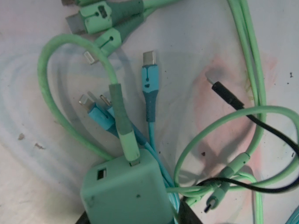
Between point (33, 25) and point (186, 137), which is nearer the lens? Point (33, 25).
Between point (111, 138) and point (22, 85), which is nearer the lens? Point (22, 85).
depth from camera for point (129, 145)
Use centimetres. 7.4 cm.
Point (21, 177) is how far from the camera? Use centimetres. 7.2 cm.
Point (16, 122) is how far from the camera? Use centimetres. 6.9 cm.
